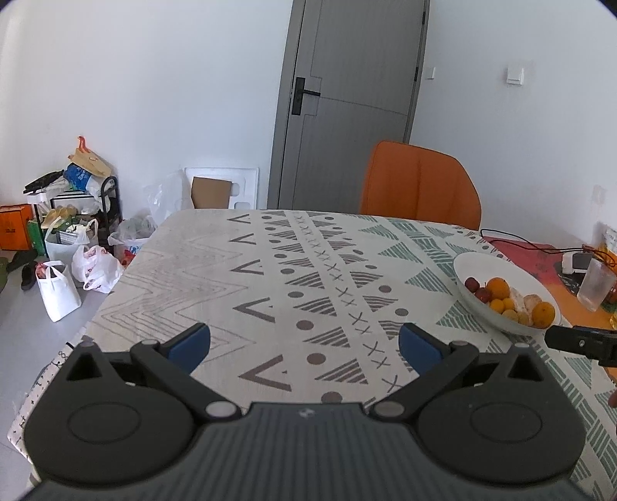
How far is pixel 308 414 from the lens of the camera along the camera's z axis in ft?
0.19

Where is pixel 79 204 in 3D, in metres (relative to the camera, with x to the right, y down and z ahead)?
(-1.413, -0.334, 1.345)

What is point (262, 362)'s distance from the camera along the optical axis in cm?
25.1

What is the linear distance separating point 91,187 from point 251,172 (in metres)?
0.99

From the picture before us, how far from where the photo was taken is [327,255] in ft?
1.43

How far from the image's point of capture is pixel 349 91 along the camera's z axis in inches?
60.46

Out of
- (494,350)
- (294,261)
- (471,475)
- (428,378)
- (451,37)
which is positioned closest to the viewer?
(471,475)

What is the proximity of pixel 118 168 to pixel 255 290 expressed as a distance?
1725 millimetres

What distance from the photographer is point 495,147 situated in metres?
1.03

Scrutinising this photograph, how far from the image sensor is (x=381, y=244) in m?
0.50

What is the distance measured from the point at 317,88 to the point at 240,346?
1.65 metres

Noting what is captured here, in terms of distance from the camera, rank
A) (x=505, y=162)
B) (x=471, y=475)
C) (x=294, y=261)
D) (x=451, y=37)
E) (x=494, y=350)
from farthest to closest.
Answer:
(x=451, y=37) → (x=505, y=162) → (x=294, y=261) → (x=494, y=350) → (x=471, y=475)

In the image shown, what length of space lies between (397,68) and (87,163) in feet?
6.64

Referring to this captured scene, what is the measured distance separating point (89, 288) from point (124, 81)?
4.006 ft

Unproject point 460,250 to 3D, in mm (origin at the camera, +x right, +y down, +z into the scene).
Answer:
(318, -15, 534)

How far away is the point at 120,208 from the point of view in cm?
159.2

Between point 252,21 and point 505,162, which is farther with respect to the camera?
point 252,21

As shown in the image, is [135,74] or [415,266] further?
[135,74]

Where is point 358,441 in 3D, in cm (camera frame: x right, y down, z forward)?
(1.0, 3.7, 4.9)

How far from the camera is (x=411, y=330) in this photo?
122 mm

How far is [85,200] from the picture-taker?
52.66 inches

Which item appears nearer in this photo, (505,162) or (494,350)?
(494,350)

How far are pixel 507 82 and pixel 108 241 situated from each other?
223.3cm
